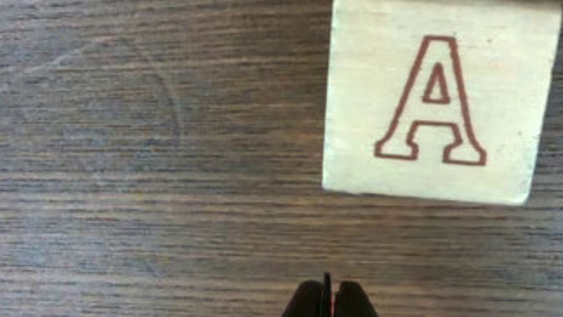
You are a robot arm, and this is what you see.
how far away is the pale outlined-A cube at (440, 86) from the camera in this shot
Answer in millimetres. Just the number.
74
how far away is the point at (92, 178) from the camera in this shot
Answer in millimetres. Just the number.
122
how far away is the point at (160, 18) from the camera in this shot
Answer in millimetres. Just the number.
106
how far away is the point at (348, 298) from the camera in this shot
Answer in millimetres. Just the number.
86
